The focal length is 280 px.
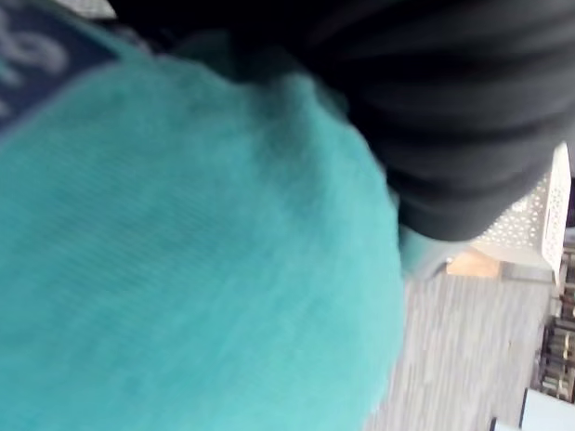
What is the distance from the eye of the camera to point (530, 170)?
7.1 cm

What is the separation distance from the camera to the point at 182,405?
0.150 feet

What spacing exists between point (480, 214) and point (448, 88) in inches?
1.65

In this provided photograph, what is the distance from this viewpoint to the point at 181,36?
0.07m

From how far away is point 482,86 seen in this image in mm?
52

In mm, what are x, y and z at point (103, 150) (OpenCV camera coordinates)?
(-29, -10, 46)

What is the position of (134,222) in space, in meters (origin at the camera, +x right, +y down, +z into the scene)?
(-0.025, 0.001, 0.046)

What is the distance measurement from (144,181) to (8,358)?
0.03 m

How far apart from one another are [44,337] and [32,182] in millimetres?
23

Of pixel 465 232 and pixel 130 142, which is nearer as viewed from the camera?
pixel 130 142

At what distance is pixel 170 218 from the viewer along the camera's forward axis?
0.157ft

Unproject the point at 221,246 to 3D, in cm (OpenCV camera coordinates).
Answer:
(-1.2, 0.5, 4.9)

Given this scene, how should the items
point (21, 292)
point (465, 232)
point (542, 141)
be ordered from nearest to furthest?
point (21, 292), point (542, 141), point (465, 232)

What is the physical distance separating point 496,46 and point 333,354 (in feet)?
0.22

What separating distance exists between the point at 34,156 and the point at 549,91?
0.297 ft

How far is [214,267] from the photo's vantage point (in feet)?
0.16

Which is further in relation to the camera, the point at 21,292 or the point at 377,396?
the point at 377,396

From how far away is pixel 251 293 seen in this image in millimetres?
51

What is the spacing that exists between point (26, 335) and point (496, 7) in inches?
3.30

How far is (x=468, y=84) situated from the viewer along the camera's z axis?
2.04 inches

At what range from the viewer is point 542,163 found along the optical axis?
0.07 m

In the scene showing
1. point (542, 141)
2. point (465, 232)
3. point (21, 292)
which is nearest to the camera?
point (21, 292)
